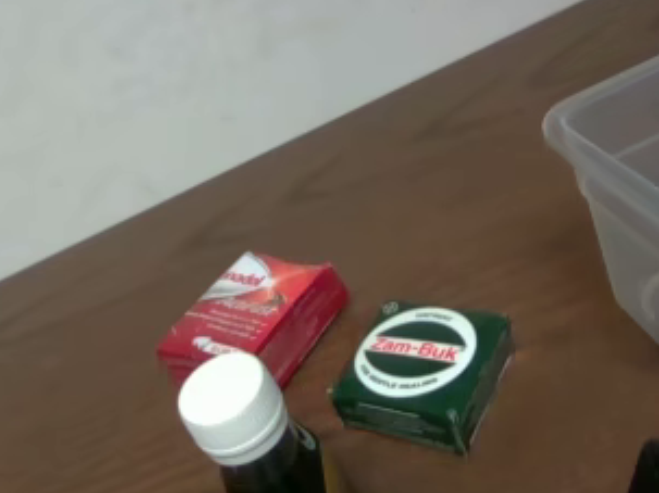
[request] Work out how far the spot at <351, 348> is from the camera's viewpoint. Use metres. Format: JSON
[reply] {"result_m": 0.384}
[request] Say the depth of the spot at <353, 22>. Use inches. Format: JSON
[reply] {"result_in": 23.8}
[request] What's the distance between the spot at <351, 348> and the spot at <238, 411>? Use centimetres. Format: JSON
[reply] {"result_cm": 18.1}
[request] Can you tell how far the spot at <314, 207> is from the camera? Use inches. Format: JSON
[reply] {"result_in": 20.7}
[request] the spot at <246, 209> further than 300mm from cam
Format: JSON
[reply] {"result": true}
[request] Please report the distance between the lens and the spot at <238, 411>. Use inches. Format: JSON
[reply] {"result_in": 8.2}
